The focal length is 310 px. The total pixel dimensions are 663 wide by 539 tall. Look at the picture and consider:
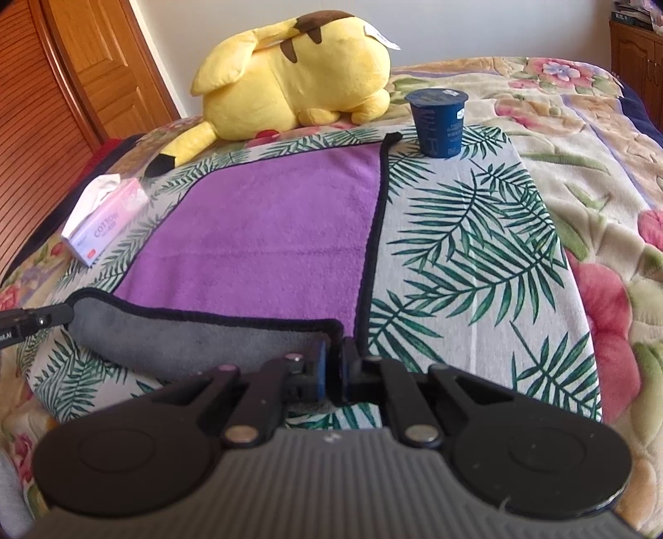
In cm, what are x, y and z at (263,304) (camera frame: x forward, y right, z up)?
(21.6, -5.1, -2.3)

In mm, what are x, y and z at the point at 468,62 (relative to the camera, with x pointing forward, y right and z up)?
(555, 323, 505)

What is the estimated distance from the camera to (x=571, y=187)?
25.5 cm

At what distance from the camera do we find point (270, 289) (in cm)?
22.5

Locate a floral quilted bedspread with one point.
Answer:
(588, 137)

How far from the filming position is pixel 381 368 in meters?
0.09

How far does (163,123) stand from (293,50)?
1501 millimetres

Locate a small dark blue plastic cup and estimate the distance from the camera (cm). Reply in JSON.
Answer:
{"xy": [439, 124], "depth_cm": 27.2}

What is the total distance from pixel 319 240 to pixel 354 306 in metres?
0.07

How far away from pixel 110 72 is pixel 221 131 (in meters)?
1.35

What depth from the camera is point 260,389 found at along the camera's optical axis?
0.07 meters

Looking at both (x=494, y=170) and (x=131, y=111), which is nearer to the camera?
(x=494, y=170)

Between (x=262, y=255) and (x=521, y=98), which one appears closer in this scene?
(x=262, y=255)

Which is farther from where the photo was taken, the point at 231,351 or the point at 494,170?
the point at 494,170

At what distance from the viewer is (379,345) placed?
0.18 m

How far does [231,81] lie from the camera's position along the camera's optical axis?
44.0 cm

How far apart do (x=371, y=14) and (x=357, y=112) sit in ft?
3.46

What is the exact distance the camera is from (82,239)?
333 millimetres

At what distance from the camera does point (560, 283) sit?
0.17 m
